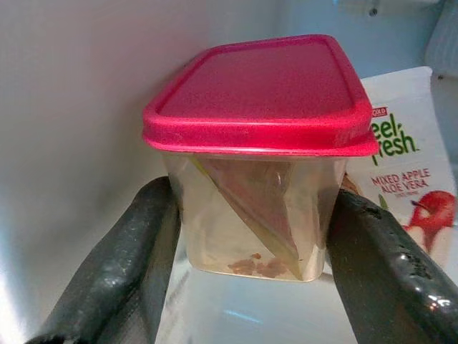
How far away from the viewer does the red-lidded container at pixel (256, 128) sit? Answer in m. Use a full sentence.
From where the picture was taken, the red-lidded container at pixel (256, 128) is about 0.07 meters away.
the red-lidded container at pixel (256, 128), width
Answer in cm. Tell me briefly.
The red-lidded container at pixel (256, 128) is roughly 6 centimeters across.
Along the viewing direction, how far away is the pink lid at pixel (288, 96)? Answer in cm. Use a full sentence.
Along the camera's viewing axis, the pink lid at pixel (288, 96) is 8 centimeters out.
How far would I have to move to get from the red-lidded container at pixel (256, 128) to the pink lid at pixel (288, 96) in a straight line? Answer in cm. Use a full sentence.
Between the red-lidded container at pixel (256, 128) and the pink lid at pixel (288, 96), the distance is 2 centimeters.
